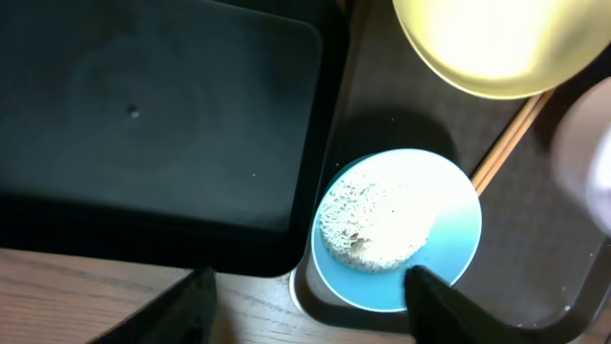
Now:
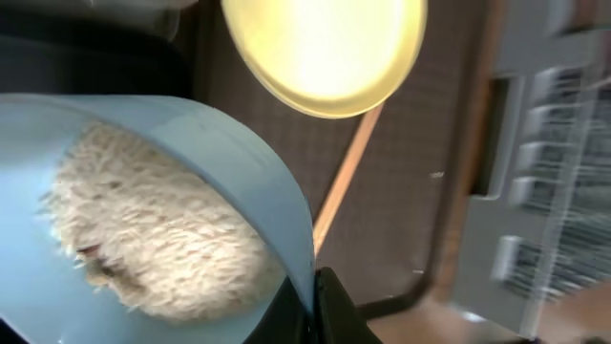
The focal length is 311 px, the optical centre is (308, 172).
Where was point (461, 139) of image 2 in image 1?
out of view
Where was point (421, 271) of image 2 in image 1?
[568, 307]
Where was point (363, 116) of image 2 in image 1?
[526, 103]
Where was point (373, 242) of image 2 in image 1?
[511, 255]
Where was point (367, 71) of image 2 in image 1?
[543, 48]
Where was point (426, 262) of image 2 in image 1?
[579, 299]
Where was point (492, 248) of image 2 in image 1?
out of view
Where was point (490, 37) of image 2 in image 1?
out of view
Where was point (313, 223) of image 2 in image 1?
hidden
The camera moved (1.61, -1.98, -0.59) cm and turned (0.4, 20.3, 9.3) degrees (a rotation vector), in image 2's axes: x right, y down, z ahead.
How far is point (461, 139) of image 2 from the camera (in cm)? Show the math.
Same point in image 1: out of view, so can't triangulate
Depth ≈ 37.2 cm
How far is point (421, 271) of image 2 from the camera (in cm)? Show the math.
Same point in image 1: (568, 307)
Lens distortion: small
Without the rotation = (568, 307) rotated by (-0.4, -20.3, -9.3) degrees = (433, 256)
Shift in y = 256 − 271 = -15 px
Pixels from centre = 256 − 172 = 84 px
Depth = (focal length × move down − pixels from centre × move ahead) / shift = (311 × (-1.98) − 84 × (-0.59)) / (-15) = (-615.78 − (-49.56)) / (-15) = -566.22 / (-15) = 37.7 cm
